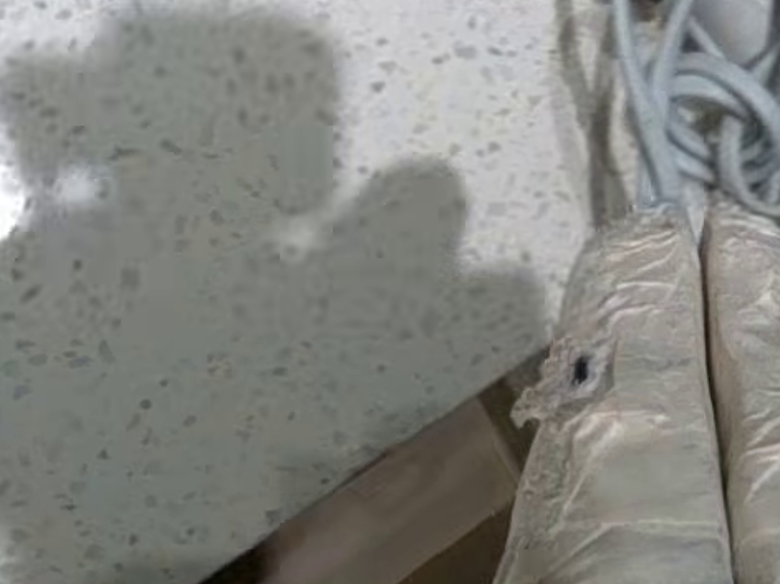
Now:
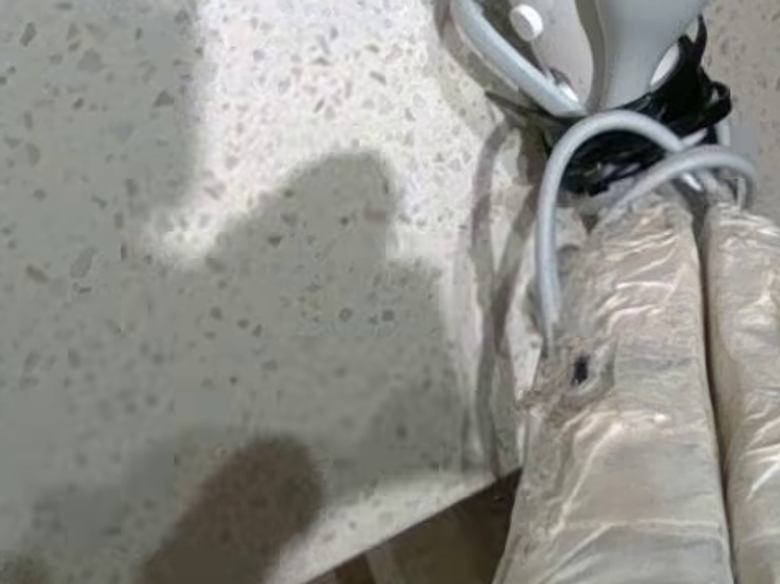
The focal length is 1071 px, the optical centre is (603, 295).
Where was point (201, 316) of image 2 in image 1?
[323, 169]
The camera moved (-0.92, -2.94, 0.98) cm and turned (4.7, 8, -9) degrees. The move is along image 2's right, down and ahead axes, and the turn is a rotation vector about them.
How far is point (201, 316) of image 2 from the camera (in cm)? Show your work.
In image 1: (323, 169)
Lens distortion: small
Corrected for the turn = (323, 169) rotated by (-4.7, -8, 9) degrees = (177, 198)
Shift in y = 198 − 316 = -118 px
Pixels from centre = 198 − 295 = -97 px
Depth = (focal length × move down − pixels from centre × move ahead) / shift = (1071 × (-2.94) − (-97) × 0.98) / (-118) = (-3148.74 − (-95.06)) / (-118) = -3053.68 / (-118) = 25.9 cm
